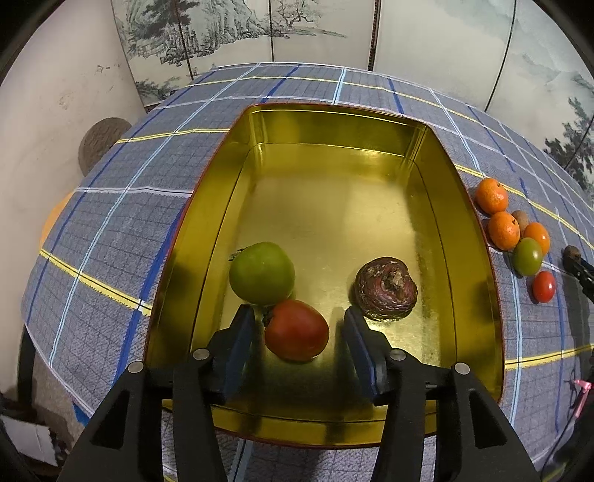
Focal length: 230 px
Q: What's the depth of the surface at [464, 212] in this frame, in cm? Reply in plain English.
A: The camera is separated from the surface at [464, 212] by 12.5 centimeters.
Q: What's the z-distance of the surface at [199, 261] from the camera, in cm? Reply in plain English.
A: The surface at [199, 261] appears at a camera distance of 13.7 centimeters.
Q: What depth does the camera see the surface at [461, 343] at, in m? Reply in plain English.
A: The surface at [461, 343] appears at a camera distance of 0.112 meters.
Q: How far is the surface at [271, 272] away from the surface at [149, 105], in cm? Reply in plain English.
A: As the crow flies, the surface at [271, 272] to the surface at [149, 105] is 172.9 centimeters.
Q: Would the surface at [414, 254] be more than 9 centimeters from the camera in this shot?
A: yes
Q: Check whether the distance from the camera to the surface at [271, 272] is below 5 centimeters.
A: no
